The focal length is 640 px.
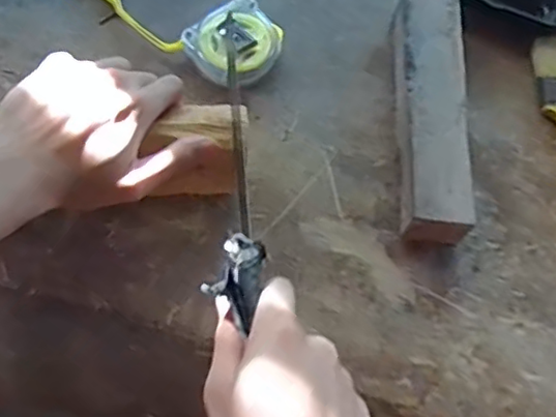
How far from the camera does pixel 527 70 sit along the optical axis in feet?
1.784

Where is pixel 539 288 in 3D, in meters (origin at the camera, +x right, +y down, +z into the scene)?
(0.173, 0.052, 0.486)

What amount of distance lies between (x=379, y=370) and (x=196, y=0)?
1.051 ft

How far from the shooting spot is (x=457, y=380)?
455 mm

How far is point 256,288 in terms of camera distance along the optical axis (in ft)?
1.241

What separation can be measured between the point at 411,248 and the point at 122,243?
20.3 cm

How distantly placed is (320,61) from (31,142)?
0.832 ft

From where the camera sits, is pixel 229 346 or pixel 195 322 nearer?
pixel 229 346

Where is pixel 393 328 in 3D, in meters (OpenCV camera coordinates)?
(0.073, 0.078, 0.460)

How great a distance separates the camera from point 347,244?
477 millimetres

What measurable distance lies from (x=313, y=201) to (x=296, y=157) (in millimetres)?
36

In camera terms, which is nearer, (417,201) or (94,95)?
(94,95)

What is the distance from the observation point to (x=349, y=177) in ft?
1.621

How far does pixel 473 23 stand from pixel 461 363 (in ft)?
0.868

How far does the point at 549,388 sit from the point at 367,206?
0.158m

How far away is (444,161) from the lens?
1.518 feet

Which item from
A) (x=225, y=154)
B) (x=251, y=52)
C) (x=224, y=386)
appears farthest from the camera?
(x=251, y=52)

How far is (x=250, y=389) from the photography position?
1.087 ft

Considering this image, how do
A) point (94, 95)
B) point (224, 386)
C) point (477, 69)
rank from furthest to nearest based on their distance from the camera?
point (477, 69) > point (94, 95) > point (224, 386)

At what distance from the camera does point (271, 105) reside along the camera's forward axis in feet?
1.652

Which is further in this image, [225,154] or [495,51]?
[495,51]

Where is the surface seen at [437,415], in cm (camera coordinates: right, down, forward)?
(9.5, 12.8, 44.6)

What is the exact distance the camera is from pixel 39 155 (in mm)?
367
